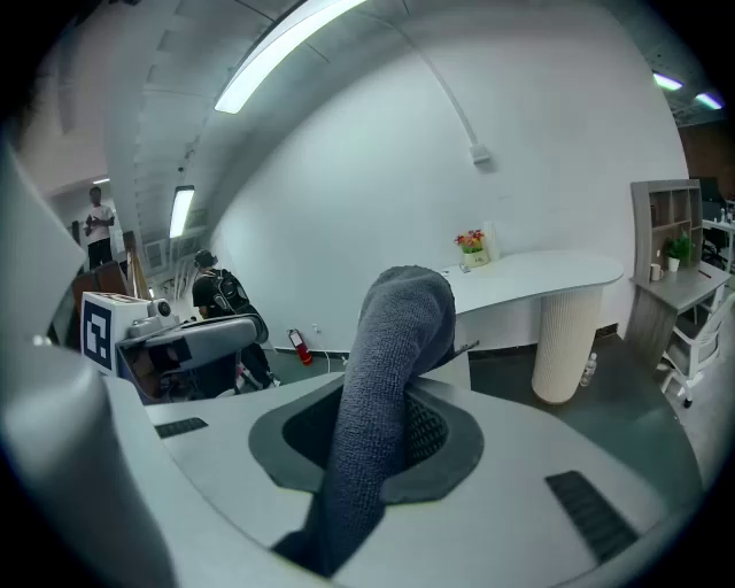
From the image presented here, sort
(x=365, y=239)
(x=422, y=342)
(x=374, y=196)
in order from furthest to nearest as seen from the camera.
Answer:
(x=365, y=239) > (x=374, y=196) > (x=422, y=342)

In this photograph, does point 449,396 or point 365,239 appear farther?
point 365,239

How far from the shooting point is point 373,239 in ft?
3.829

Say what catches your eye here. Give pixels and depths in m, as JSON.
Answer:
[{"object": "grey-blue cloth", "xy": [389, 345], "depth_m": 0.087}]

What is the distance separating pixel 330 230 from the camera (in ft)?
4.230

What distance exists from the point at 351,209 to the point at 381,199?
231 mm

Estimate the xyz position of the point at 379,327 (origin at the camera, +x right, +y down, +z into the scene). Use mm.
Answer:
(5, 20, 94)

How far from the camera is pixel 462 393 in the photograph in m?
0.072

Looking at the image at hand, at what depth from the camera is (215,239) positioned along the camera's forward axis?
2315 millimetres

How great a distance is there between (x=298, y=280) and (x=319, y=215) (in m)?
0.711

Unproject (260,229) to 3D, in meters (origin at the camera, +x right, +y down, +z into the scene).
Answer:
(-1.198, -0.676, 1.665)

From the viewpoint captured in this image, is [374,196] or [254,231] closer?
[374,196]

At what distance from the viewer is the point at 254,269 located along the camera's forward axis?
1998 millimetres

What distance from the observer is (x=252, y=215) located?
5.402 ft

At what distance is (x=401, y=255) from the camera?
1.128 m

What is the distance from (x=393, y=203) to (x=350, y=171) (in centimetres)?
38.0

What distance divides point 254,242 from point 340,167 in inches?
55.46

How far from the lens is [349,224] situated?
120.2 cm
